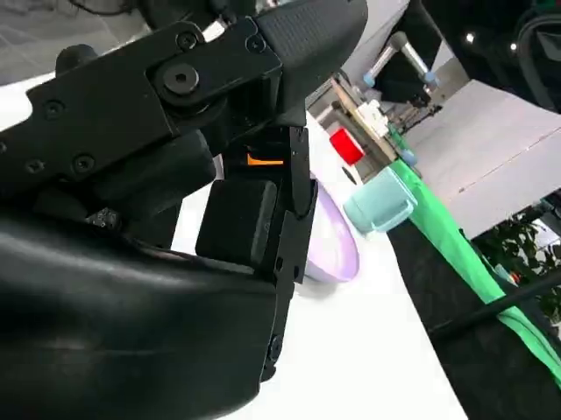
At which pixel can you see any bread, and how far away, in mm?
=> No bread visible
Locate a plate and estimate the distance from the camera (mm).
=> (337, 248), 370 millimeters
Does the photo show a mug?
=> Yep
